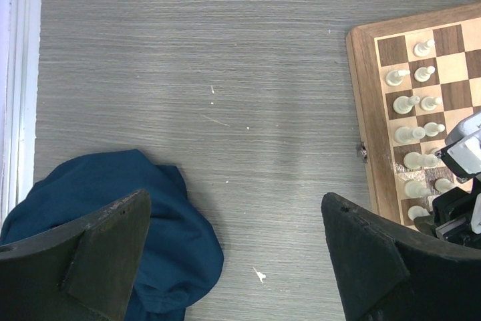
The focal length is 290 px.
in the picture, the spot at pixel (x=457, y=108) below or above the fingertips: above
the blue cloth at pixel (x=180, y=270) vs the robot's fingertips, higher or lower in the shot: lower
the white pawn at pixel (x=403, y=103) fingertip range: 26.5 cm
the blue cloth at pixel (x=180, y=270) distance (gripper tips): 21.5 cm
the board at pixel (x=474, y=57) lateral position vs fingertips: right 26.2 cm
